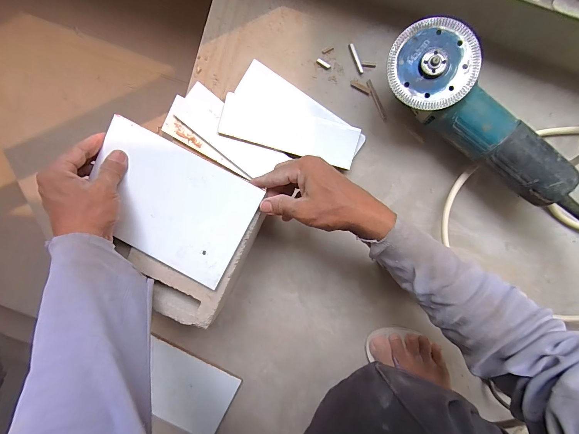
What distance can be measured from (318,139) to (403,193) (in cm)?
15.0

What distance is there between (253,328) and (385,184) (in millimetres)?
314

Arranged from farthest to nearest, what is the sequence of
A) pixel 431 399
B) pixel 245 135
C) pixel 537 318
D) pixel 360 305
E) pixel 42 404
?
pixel 360 305 → pixel 245 135 → pixel 537 318 → pixel 42 404 → pixel 431 399

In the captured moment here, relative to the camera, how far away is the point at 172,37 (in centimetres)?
59.5

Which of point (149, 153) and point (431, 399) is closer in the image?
point (431, 399)

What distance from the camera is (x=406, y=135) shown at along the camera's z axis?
15.81 inches

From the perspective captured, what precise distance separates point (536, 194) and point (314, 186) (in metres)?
0.274

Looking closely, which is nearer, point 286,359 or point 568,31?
point 568,31

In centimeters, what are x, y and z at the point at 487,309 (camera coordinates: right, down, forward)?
(17.6, 8.2, 25.0)

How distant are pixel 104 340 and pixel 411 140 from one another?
0.430 metres

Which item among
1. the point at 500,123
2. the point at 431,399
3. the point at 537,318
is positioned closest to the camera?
the point at 431,399

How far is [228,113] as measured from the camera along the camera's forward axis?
0.408 metres

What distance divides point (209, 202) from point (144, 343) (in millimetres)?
167

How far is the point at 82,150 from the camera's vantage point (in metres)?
0.311

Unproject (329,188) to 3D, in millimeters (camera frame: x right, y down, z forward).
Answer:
(40, -28, 278)

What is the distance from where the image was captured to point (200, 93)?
1.339 feet

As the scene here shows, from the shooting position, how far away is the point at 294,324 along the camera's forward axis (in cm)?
46.1

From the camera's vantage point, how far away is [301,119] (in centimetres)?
40.8

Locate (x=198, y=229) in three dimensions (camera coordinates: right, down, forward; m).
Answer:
(-0.111, 0.015, 0.343)

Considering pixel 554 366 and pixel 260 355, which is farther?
pixel 260 355

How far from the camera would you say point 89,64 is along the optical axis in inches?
22.94

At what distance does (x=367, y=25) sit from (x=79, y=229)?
43.6 centimetres

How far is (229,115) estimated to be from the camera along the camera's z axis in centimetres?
40.8
